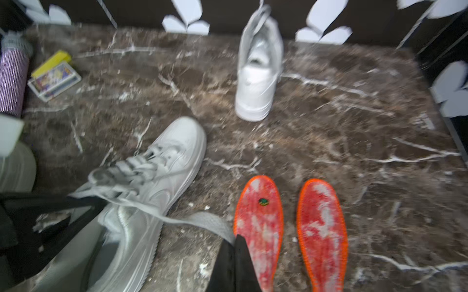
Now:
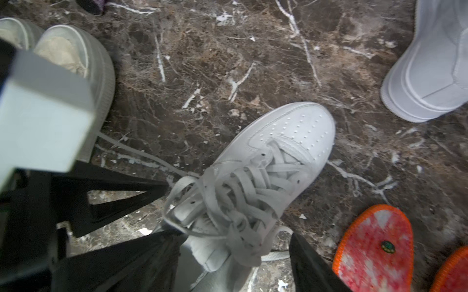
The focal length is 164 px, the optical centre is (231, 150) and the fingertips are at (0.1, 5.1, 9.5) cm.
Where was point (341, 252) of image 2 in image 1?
[236, 219]
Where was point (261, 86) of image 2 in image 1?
[159, 131]
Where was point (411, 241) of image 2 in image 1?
[276, 191]
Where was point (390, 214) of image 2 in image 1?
[259, 180]
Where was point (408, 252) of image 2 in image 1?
[276, 199]
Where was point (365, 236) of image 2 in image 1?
[248, 201]
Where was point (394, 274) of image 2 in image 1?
[270, 217]
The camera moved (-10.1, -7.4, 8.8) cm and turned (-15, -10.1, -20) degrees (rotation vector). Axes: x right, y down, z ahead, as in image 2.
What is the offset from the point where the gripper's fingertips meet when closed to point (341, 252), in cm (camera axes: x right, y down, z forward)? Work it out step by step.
Match in image 1: (236, 219)
Lens distortion: small
With the camera's turn undone = (236, 219) rotated by (15, 10.1, 20) degrees = (248, 176)
Shift in x = 248 - 341 = -93 px
Pixels from centre = 248 - 231 = 17 px
Depth = (focal length × move right - pixels from centre × move ahead) / shift = (164 × (-10.1) - 17 × 8.8) / (-93) = (-1656.4 - 149.6) / (-93) = -1806 / (-93) = 19.4 cm
Right of the camera ≈ 13.0 cm
Down from the camera ≈ 11.3 cm
Offset = (right, down, depth) - fingertips = (13.0, 11.3, 19.4) - (0.1, 5.1, 9.5) = (12.9, 6.2, 9.9) cm
Between the fingers? no
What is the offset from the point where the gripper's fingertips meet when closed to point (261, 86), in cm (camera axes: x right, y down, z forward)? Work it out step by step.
Match in image 1: (159, 131)
Lens distortion: small
With the camera's turn undone = (159, 131) rotated by (15, 10.1, 20) degrees = (205, 68)
Shift in x = 205 - 261 = -56 px
Pixels from centre = 205 - 231 = -26 px
Depth = (focal length × move right - pixels from centre × move ahead) / shift = (164 × (-10.1) - (-26) × 8.8) / (-56) = (-1656.4 - (-228.8)) / (-56) = -1427.6 / (-56) = 25.5 cm
Right of the camera ≈ 4.6 cm
Down from the camera ≈ -9.2 cm
Offset = (right, down, depth) - fingertips = (4.6, -9.2, 25.5) - (0.1, 5.1, 9.5) = (4.5, -14.3, 16.0) cm
Between the fingers? no
